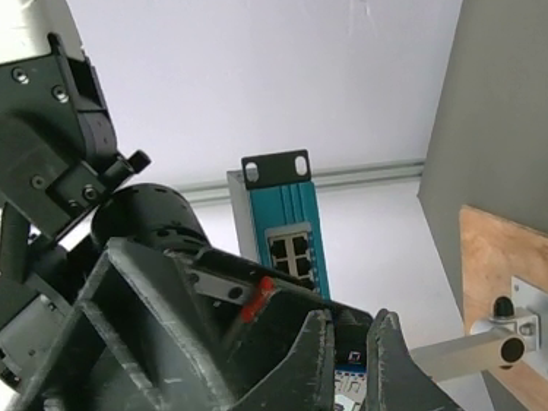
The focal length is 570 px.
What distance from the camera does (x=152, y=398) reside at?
0.182 meters

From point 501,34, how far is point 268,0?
304 millimetres

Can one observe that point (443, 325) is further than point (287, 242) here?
Yes

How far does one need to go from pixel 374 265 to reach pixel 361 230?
0.075 metres

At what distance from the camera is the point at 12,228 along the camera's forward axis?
28.2cm

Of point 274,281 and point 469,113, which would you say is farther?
point 469,113

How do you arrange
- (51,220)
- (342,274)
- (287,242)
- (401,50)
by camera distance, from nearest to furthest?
(51,220)
(287,242)
(401,50)
(342,274)

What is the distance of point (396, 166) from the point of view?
1038mm

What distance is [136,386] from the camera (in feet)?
0.620

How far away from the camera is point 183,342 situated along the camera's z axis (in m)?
0.170

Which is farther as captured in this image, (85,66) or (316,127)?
(316,127)

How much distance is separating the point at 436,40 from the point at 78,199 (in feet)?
2.295

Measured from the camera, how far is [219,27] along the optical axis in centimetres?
79.7

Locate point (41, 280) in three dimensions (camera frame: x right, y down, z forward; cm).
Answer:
(-11.1, 3.7, 29.0)

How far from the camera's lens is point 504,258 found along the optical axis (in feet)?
2.179

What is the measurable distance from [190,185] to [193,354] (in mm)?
861

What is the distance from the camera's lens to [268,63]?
0.846 metres

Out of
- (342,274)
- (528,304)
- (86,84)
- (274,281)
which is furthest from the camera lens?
(342,274)

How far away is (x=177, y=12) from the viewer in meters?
0.775

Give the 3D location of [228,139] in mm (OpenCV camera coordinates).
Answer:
(-70, -104, 949)

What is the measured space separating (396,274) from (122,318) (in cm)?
79.3

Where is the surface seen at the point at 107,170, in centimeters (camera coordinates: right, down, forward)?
(-8.0, -1.6, 29.1)

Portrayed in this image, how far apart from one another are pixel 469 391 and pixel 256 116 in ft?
1.754
